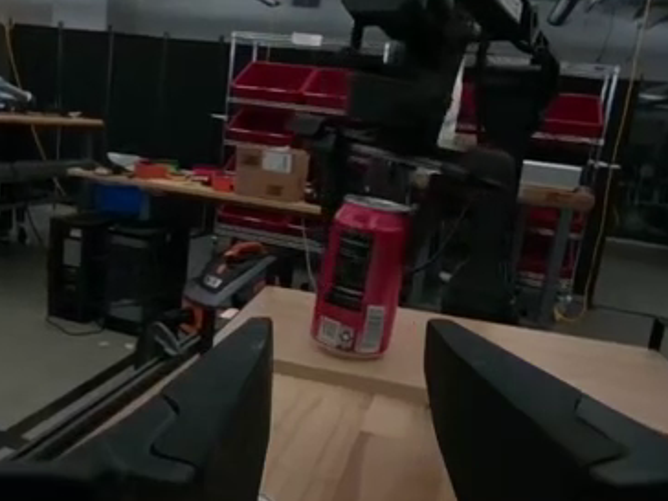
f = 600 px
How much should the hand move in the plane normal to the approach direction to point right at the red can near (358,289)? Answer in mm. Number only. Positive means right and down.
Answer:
(34, 132)
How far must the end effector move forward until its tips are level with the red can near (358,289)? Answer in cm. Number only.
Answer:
32.3
